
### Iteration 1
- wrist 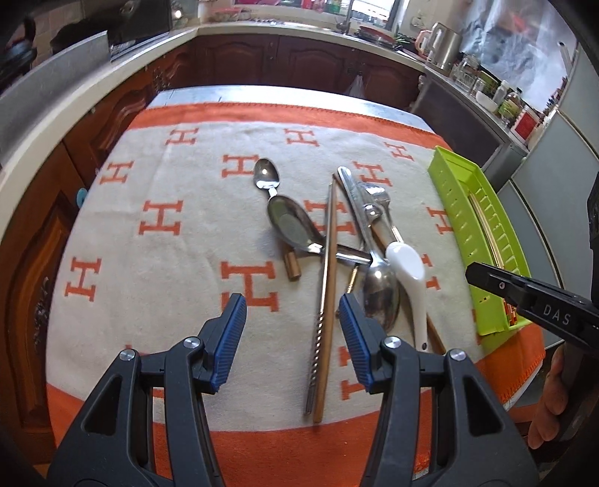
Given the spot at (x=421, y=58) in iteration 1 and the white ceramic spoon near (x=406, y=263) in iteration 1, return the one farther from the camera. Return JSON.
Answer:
{"answer": "spot at (x=421, y=58) in iteration 1"}
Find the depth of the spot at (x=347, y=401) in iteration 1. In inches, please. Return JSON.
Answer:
{"answer_in": 5.5}

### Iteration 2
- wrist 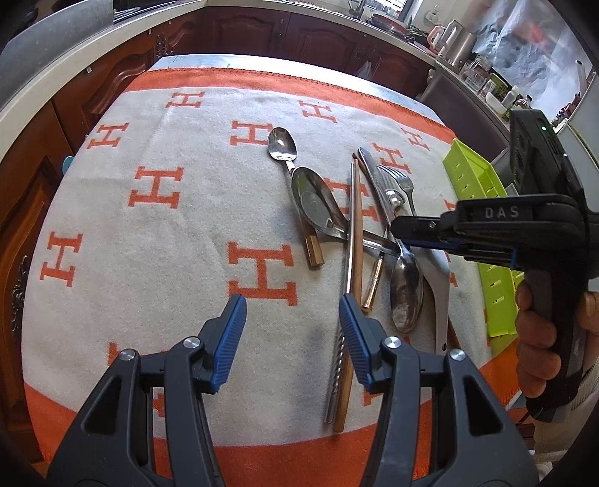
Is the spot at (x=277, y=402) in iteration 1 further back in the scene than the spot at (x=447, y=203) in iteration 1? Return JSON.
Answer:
{"answer": false}
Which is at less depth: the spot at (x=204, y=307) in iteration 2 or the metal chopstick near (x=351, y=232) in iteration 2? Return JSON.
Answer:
{"answer": "spot at (x=204, y=307) in iteration 2"}
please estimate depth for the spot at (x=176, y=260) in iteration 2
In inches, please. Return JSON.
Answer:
{"answer_in": 5.6}
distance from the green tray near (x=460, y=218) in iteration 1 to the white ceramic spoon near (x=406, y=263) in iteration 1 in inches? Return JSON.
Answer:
{"answer_in": 5.3}
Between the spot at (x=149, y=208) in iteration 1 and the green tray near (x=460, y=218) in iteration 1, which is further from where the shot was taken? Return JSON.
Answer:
{"answer": "green tray near (x=460, y=218) in iteration 1"}
